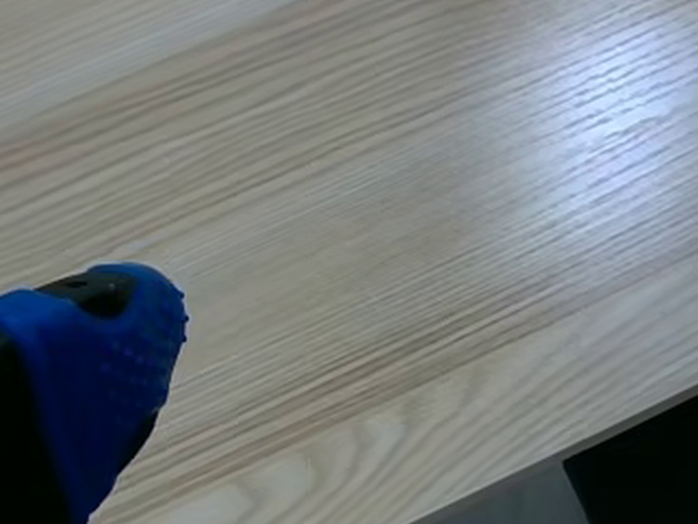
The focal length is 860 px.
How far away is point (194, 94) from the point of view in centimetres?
32.5

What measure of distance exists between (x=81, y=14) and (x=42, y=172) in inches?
2.83

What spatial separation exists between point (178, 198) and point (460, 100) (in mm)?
105

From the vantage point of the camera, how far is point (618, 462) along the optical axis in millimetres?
453

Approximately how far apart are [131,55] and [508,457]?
211mm

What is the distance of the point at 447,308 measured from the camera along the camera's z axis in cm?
26.8

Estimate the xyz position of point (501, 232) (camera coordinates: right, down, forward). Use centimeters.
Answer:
(5.0, -0.9, 27.4)

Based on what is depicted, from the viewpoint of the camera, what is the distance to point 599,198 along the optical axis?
27.0 centimetres

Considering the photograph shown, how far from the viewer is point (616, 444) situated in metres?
0.457

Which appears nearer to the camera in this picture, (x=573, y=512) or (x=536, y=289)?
(x=536, y=289)

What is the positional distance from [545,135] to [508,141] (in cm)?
1.3

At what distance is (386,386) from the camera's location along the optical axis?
0.864ft

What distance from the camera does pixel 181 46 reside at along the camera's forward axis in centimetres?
33.6

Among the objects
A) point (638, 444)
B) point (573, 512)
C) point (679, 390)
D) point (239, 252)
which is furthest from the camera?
point (573, 512)

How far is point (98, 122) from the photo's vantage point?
33.1 cm

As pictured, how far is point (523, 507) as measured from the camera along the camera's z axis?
91.1cm

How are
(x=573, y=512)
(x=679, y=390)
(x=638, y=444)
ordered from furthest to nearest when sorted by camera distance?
1. (x=573, y=512)
2. (x=638, y=444)
3. (x=679, y=390)

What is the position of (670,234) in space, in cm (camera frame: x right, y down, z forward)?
(10.2, -0.9, 26.0)

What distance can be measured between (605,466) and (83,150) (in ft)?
1.021

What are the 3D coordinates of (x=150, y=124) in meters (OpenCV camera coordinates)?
(-0.072, -0.051, 0.324)

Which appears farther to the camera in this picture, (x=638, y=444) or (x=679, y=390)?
(x=638, y=444)

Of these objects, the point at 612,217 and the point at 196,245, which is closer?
the point at 612,217

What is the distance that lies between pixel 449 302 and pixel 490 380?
29 mm
